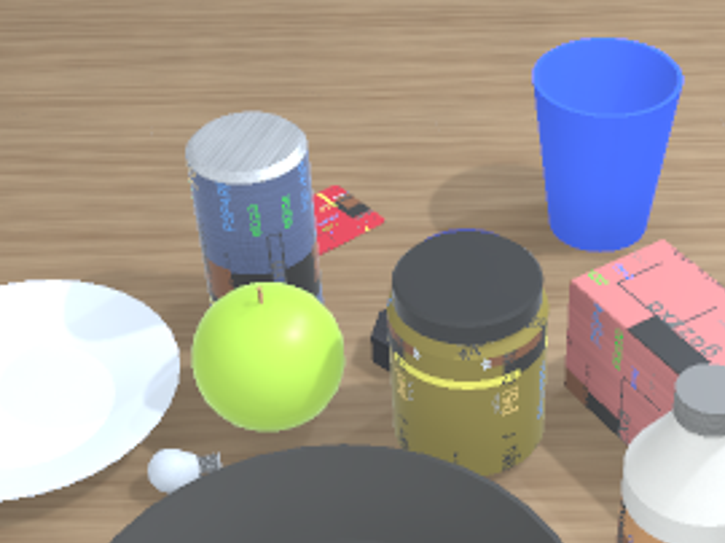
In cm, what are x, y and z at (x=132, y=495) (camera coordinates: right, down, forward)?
(-12.1, 11.8, 76.6)

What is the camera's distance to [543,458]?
76.9cm

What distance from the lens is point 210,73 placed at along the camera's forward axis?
43.05 inches

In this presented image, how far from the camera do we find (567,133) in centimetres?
84.8

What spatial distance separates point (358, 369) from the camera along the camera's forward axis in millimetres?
833

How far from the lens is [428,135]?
40.00 inches

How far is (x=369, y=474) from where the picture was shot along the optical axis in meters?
0.72

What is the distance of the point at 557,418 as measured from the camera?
0.79 meters

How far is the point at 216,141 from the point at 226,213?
1.61 inches

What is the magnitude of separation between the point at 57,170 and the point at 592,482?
0.45 m

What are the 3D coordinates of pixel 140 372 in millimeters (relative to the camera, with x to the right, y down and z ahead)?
(-124, 57, 824)

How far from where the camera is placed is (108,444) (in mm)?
778

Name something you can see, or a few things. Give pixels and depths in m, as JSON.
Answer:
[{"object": "plate", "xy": [14, 391], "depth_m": 0.829}, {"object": "bulb", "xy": [178, 469], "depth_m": 0.752}, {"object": "cup", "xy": [600, 149], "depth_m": 0.846}, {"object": "jar", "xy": [468, 350], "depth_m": 0.703}]
